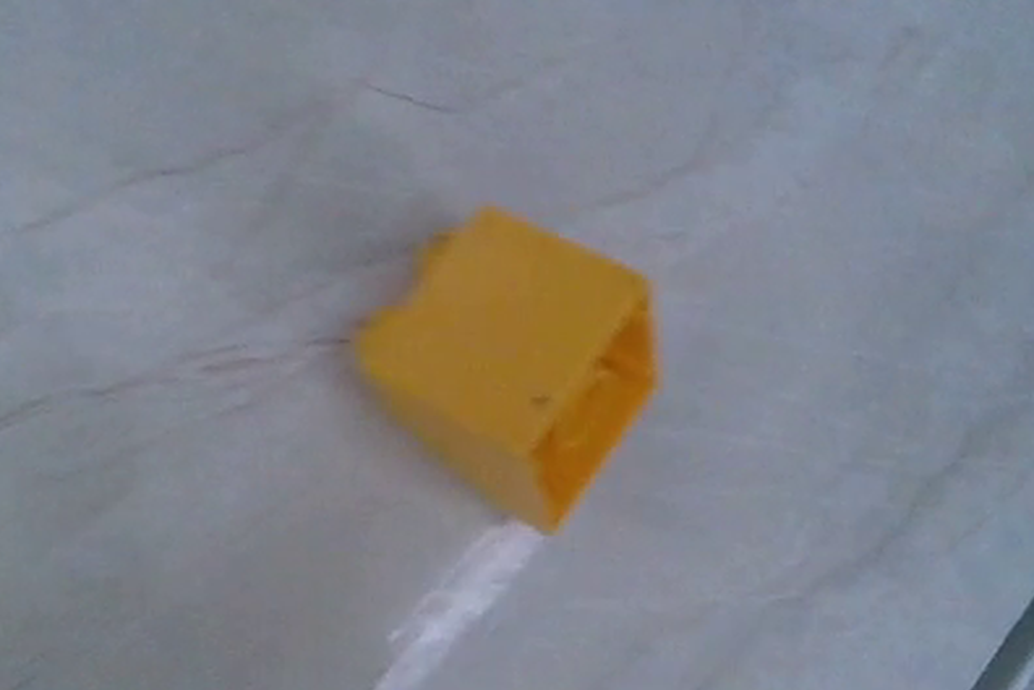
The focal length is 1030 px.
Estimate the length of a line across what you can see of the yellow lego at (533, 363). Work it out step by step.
Real span ≈ 4.1 cm
Opposite edges: (419, 278), (626, 433)
Apparent span = √((626 − 419)² + (433 − 278)²) = 259 px
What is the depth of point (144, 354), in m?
0.147
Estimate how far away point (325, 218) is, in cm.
15.7
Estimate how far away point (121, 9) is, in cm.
14.7
